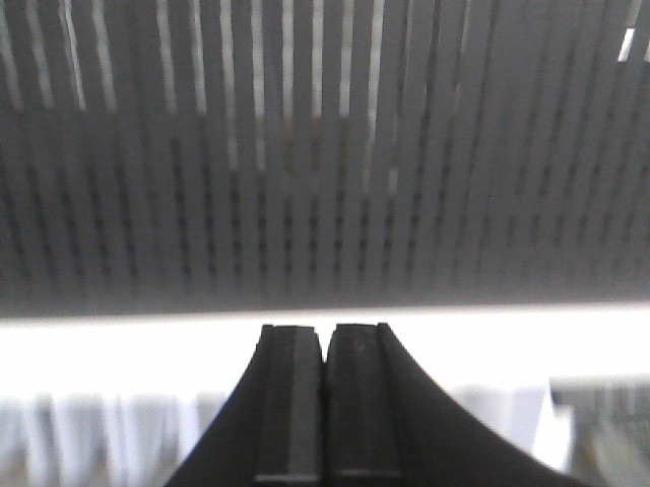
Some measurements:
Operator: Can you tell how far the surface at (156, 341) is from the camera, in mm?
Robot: 328
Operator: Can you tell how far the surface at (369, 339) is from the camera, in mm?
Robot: 100
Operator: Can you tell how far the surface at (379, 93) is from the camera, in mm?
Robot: 289
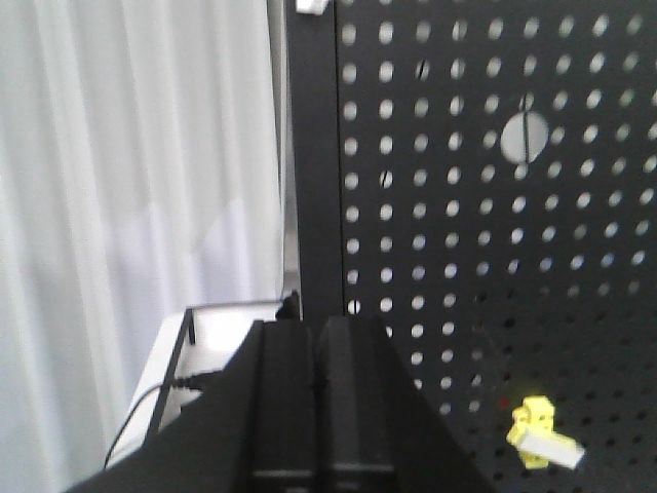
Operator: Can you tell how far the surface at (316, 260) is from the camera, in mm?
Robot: 241
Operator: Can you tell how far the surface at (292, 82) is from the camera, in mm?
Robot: 224
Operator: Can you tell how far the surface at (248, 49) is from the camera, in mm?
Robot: 910
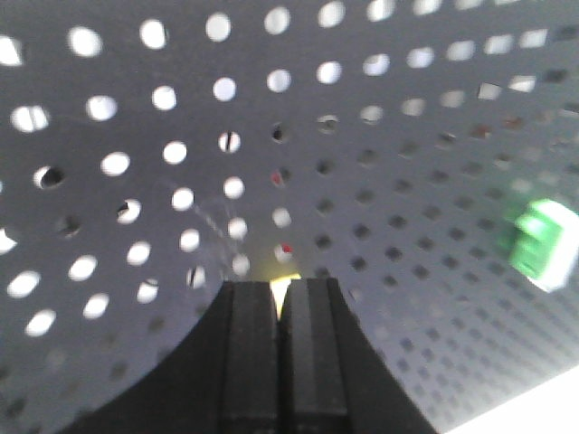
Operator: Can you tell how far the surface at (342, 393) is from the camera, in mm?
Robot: 71
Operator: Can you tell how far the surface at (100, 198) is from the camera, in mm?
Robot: 127
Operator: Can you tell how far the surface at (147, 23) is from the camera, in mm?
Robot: 112
